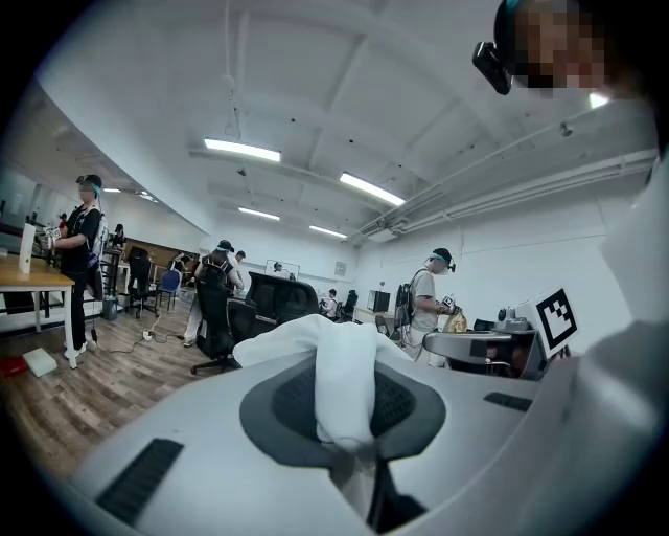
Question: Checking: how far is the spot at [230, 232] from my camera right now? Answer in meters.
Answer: 5.313 m

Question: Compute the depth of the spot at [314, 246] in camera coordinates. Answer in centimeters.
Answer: 623.0 cm

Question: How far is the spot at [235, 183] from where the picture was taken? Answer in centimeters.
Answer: 407.6 cm

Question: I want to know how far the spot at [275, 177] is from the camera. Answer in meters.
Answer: 3.770 m

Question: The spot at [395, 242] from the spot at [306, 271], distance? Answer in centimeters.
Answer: 342.7 cm

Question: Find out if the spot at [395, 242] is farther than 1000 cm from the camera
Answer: nope

